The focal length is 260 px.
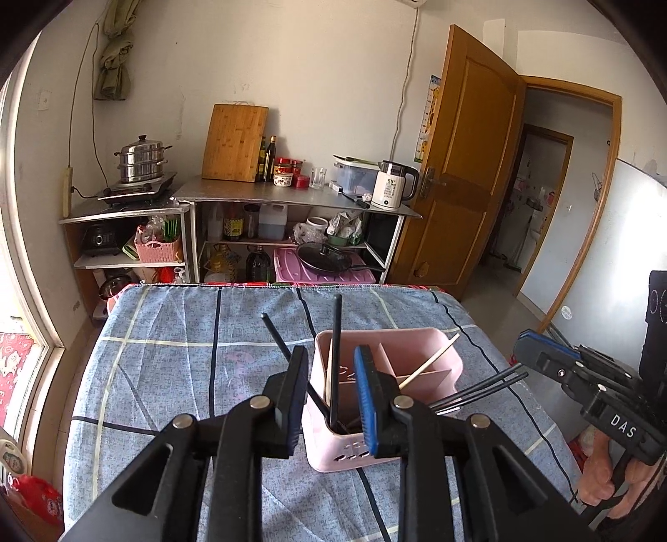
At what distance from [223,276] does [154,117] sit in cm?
105.9

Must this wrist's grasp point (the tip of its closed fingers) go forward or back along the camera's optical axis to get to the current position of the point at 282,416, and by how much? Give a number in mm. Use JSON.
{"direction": "back", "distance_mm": 55}

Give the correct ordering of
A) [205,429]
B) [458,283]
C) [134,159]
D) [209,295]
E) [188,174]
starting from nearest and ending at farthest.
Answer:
[205,429]
[209,295]
[134,159]
[188,174]
[458,283]

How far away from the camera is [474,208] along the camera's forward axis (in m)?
1.482

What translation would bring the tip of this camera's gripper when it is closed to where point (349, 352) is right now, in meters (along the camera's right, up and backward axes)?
(0.021, -0.033, -0.127)

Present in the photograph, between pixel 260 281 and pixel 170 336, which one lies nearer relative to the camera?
pixel 170 336

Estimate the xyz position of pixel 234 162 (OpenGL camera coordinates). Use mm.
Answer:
(-516, 675, -1208)

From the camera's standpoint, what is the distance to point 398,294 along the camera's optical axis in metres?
0.581

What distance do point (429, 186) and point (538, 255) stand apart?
1.903 meters

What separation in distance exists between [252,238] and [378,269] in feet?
2.412

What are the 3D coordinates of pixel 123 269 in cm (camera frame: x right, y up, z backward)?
(-116.2, 9.6, -110.2)

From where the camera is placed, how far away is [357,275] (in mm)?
1410

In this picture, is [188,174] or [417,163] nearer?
[188,174]

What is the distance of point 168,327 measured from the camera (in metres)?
0.367

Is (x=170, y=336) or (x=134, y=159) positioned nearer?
(x=170, y=336)

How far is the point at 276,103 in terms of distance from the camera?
3.752 ft

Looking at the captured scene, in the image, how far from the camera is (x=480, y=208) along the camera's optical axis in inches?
58.99

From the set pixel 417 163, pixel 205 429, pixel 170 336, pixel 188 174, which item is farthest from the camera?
pixel 417 163

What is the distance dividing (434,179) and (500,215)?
7.232ft

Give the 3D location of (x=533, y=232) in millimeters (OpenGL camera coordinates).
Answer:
(3136, 832, -2962)

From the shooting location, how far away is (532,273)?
2213 mm

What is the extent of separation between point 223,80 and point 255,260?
1.127m

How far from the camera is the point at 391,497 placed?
0.215m

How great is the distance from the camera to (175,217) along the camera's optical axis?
100.5 cm

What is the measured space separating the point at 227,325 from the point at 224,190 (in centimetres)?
88.1

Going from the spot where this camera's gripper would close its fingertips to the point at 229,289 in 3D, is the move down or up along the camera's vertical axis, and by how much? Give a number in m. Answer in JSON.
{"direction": "up", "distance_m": 0.029}

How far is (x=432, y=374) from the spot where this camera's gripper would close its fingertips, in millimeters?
165
